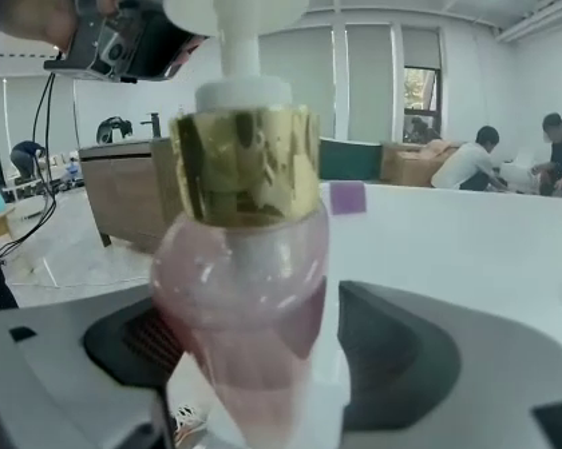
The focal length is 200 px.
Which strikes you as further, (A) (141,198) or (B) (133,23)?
(A) (141,198)

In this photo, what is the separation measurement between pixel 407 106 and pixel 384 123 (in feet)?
1.862

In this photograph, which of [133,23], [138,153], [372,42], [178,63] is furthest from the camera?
[372,42]

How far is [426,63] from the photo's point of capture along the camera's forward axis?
233.2 centimetres

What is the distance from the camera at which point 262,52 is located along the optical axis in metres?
2.705

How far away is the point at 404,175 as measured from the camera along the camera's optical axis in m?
2.055

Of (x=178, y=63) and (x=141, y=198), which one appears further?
(x=141, y=198)

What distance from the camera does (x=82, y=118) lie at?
2610mm

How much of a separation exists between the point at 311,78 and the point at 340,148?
1.356 m

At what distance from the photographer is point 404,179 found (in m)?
2.073

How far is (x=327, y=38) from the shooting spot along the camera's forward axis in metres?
2.434

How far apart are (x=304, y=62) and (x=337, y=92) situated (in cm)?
77.7

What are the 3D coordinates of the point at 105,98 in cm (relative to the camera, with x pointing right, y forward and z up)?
(-371.2, 280.2, 252.7)

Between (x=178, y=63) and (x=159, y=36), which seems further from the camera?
(x=178, y=63)

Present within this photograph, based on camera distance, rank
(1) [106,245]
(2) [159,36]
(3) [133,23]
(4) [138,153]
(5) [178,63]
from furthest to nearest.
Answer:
1. (1) [106,245]
2. (4) [138,153]
3. (5) [178,63]
4. (2) [159,36]
5. (3) [133,23]

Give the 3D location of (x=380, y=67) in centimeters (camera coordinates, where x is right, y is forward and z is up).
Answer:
(168.6, 250.3, 243.8)

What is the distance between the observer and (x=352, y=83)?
2.729 m

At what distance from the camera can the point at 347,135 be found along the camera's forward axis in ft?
10.272

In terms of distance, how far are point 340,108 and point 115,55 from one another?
137.97 inches

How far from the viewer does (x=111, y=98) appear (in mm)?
2890

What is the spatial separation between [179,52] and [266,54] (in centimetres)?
374.1

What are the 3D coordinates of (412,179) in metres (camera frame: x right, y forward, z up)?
(1.491, 2.052, 0.453)

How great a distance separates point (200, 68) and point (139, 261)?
380.9 centimetres
